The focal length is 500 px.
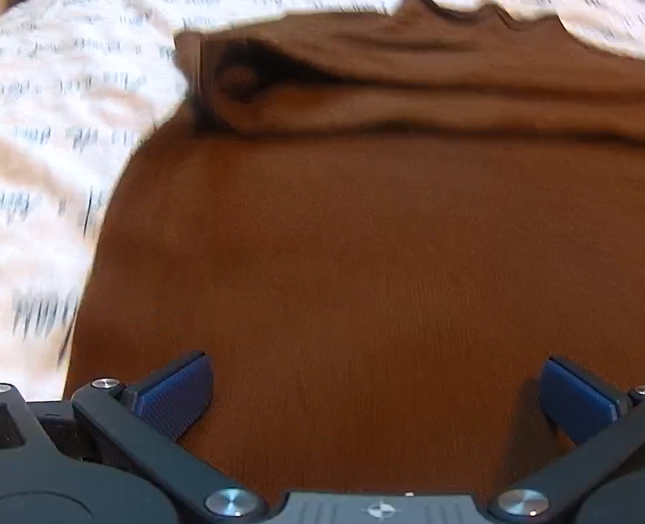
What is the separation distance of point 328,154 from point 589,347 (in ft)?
0.49

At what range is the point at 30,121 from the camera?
0.28 meters

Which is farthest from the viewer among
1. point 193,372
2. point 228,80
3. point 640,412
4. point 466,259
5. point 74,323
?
point 228,80

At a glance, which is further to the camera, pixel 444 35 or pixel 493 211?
pixel 444 35

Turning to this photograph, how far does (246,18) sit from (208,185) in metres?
0.27

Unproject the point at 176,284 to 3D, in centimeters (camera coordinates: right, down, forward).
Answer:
(-5.4, 0.8, 17.8)

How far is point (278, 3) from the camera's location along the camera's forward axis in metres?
0.44

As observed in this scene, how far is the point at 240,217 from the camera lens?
206 mm

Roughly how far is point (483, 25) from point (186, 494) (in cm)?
44.8

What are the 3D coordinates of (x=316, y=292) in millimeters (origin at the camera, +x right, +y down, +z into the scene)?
(-2, 11, 178)

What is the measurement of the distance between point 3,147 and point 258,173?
168 mm

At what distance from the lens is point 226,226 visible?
20.2 cm

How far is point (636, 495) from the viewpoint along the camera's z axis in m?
0.05

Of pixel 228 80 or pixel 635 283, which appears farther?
pixel 228 80

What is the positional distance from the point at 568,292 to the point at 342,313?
0.09m

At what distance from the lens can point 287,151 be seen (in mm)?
242

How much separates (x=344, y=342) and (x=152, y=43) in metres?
0.32

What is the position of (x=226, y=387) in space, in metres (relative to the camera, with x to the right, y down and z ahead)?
(-0.030, 0.039, 0.150)

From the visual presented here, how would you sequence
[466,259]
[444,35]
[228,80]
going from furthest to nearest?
1. [444,35]
2. [228,80]
3. [466,259]

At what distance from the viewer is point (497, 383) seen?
0.15 m

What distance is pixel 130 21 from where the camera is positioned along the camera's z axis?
1.295 feet

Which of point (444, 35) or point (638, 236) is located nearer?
point (638, 236)

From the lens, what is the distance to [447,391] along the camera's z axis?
5.79 inches
